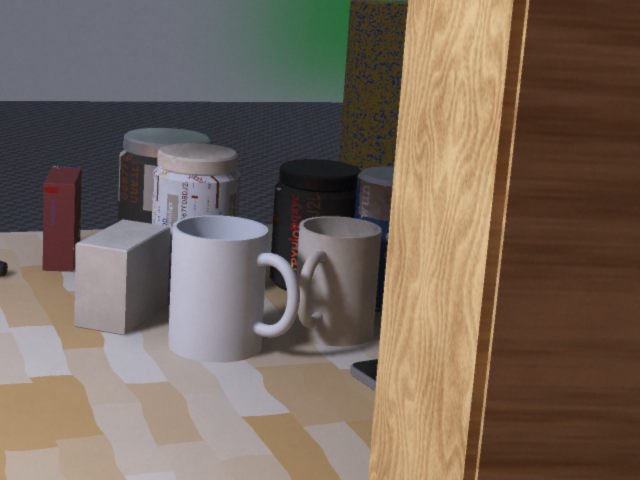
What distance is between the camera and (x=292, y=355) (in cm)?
106.6

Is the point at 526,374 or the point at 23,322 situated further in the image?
the point at 23,322

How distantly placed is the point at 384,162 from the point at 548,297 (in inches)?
131.88

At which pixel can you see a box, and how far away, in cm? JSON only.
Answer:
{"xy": [61, 218], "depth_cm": 122.6}

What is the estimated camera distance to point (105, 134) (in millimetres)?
4933

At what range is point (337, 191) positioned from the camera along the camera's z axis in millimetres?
1195

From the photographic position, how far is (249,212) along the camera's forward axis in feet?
12.977

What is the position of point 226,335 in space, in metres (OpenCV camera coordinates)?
(-0.074, 0.075, 1.035)

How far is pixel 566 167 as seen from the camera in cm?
48.9

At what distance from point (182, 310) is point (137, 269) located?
2.91 inches

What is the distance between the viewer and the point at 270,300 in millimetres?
1199

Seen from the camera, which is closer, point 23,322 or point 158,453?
point 158,453

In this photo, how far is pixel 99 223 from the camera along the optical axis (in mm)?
3723

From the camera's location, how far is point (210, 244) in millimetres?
1014

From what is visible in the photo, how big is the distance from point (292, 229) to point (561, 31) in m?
0.741

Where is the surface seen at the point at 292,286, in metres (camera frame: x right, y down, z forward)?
(-0.021, 0.036, 1.024)

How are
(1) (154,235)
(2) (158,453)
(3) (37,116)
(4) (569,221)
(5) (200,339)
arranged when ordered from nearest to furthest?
(4) (569,221) → (2) (158,453) → (5) (200,339) → (1) (154,235) → (3) (37,116)

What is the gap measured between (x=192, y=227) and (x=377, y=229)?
0.511 ft
